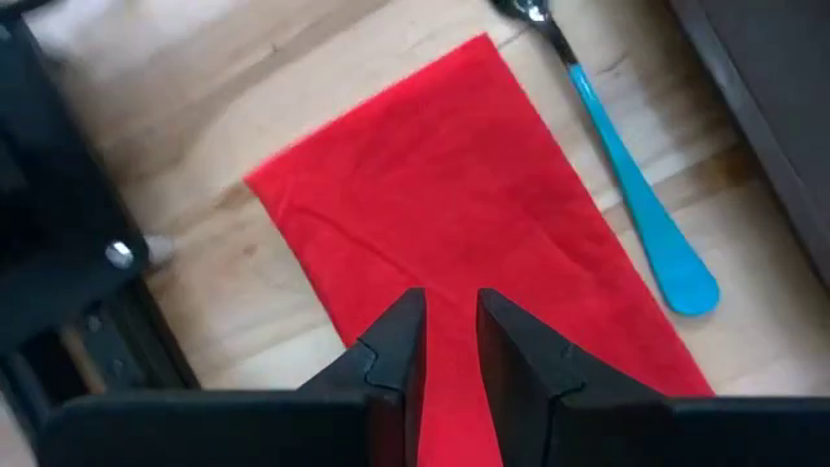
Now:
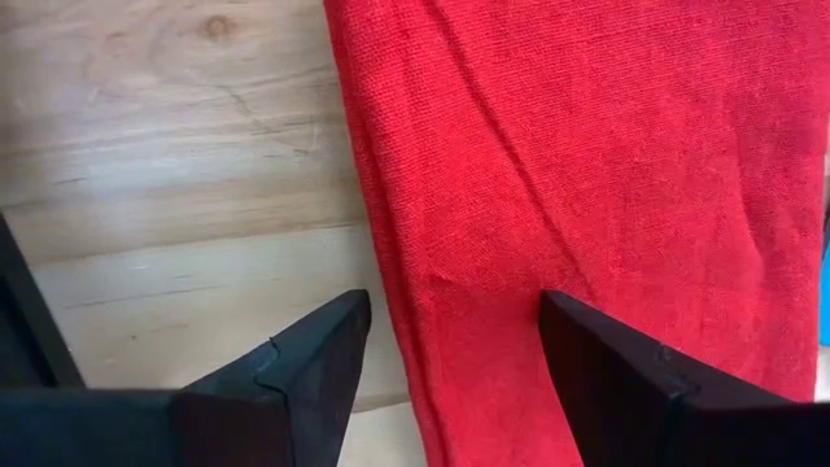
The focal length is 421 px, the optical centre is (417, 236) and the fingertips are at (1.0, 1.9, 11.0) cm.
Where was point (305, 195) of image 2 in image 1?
[302, 312]
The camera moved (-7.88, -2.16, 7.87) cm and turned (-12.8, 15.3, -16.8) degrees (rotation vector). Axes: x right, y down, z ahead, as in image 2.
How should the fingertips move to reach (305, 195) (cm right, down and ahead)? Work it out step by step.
Match in image 1: (302, 312)
Lens distortion: small
Without the rotation = (302, 312) rotated by (12.8, -15.3, 16.8) degrees = (165, 163)
Shift in x = 165 - 305 = -140 px
Pixels from centre = 165 - 417 = -252 px
Depth = (focal length * move right - pixels from centre * move ahead) / shift = (421 * (-7.88) - (-252) * 7.87) / (-140) = (-3317.48 - (-1983.24)) / (-140) = -1334.24 / (-140) = 9.5 cm
Right of the camera = (x - centre x) * depth / focal length = (305 - 417) * 9.5 / 421 = -2.5 cm
Down from the camera = (y - centre y) * depth / focal length = (195 - 236) * 9.5 / 421 = -0.9 cm
Offset = (right, down, depth) - fingertips = (-2.5, -0.9, 9.5) - (1.0, 1.9, 11.0) = (-3.5, -2.8, -1.5) cm
Between the fingers? no
